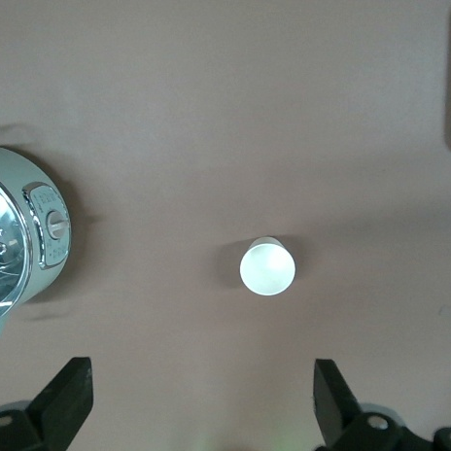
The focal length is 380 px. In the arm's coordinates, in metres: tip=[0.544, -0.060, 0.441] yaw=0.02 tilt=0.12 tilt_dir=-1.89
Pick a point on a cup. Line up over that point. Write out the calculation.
Cup: at (267, 266)
Where the gripper would land: (231, 220)
Offset right in the picture: about 0.052 m
Offset up in the picture: about -0.050 m
Picture right, in the arm's axes = (cos(yaw), sin(yaw)) = (cos(0.02), sin(0.02)) = (1.000, 0.020)
Picture up, in the arm's axes = (-sin(yaw), cos(yaw)) = (-0.020, 1.000)
Move = offset right * picture right + offset up * picture up = 0.052 * (1.000, 0.020) + (-0.050) * (-0.020, 1.000) = (0.053, -0.049) m
Target = tip + move = (0.544, -0.060) + (0.053, -0.049) = (0.597, -0.109) m
Length of the move = sqrt(0.053^2 + (-0.049)^2) = 0.072 m
Already lined up (within 0.02 m)? 0.072 >= 0.02, so no
